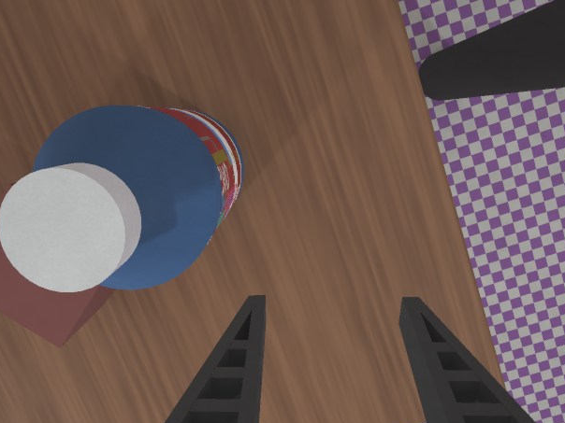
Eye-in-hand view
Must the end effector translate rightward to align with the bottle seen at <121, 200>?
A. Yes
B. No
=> B.
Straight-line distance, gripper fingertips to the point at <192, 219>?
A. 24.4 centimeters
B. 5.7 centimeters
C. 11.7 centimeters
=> B.
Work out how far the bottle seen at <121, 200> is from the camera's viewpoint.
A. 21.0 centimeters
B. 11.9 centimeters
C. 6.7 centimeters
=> B.
